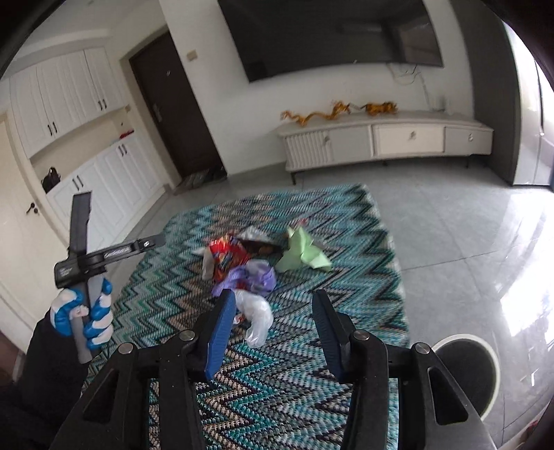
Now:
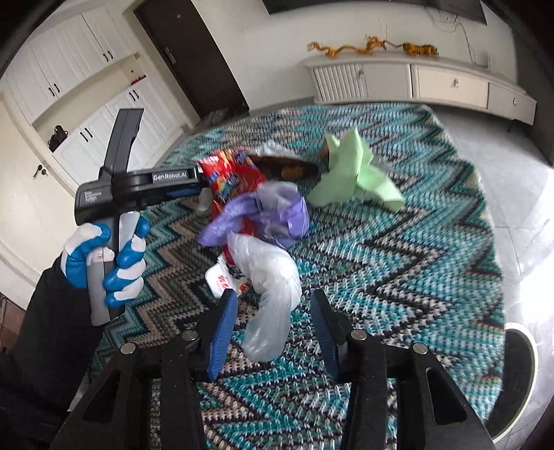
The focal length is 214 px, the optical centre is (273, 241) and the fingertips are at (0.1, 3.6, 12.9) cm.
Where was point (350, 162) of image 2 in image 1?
[298, 246]
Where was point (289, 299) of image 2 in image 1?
[266, 323]
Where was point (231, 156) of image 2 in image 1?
[227, 240]
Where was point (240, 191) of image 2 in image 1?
[233, 263]
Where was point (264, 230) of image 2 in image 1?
[250, 287]
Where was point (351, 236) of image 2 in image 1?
[301, 288]
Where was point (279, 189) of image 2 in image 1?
[258, 264]
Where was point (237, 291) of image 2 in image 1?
[237, 321]
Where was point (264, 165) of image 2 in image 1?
[247, 244]
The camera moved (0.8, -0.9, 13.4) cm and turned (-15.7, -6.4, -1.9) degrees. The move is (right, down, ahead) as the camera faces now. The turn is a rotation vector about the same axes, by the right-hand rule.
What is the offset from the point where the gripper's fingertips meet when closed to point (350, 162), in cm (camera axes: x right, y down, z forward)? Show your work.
Same point in image 1: (298, 246)
Lens distortion: too large to triangulate
Depth ~ 15.1 cm
Right of the camera ~ 6.0 cm
Down from the camera ~ -6.1 cm
From the fingertips = (right, down, depth) - fingertips = (6.0, -6.1, 15.1) - (0.1, 3.6, 12.9) = (5.9, -9.7, 2.2) cm
Is that point where the fingertips would close? no
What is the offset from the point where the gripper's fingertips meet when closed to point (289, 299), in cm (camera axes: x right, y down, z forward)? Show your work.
Same point in image 1: (266, 323)
Lens distortion: too large to triangulate
Depth ~ 13.2 cm
Right of the camera = (x - centre x) * depth / focal length = (289 - 273) * 13.2 / 214 = 1.0 cm
Down from the camera = (y - centre y) * depth / focal length = (299 - 241) * 13.2 / 214 = 3.6 cm
From the fingertips = (right, down, depth) - fingertips = (1.0, 3.6, 13.2) - (0.1, 3.6, 12.9) = (0.9, 0.0, 0.3) cm
Is that point where the fingertips would close? yes
